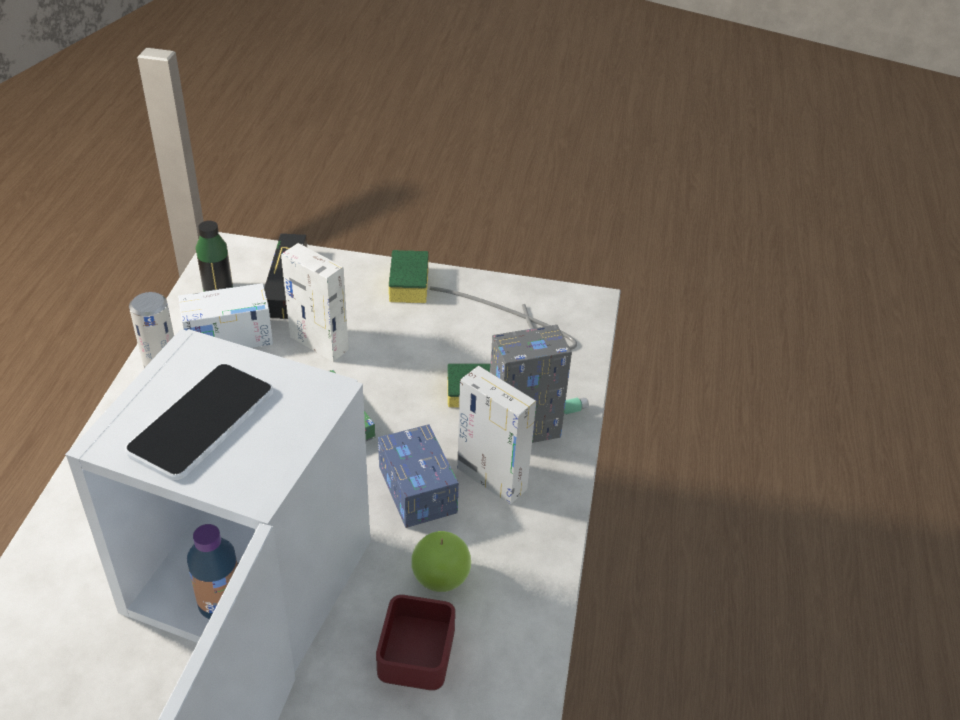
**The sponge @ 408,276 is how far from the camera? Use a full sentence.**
Relative to the camera, the sponge @ 408,276 sits at a depth of 1.75 m.

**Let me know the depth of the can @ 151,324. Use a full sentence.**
The distance between the camera and the can @ 151,324 comes out to 1.52 m.

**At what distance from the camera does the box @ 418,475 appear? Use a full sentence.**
Measured from the camera, the box @ 418,475 is 1.40 m away.

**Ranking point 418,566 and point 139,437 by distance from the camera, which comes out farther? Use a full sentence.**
Out of point 418,566 and point 139,437, the one further from the camera is point 418,566.

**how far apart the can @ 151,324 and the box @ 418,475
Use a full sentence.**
The box @ 418,475 lies at a distance from the can @ 151,324 of about 0.45 m.

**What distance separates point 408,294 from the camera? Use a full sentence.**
The estimated depth of point 408,294 from the camera is 1.75 m.

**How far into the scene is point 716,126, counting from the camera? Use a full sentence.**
Point 716,126 lies at roughly 3.63 m from the camera.

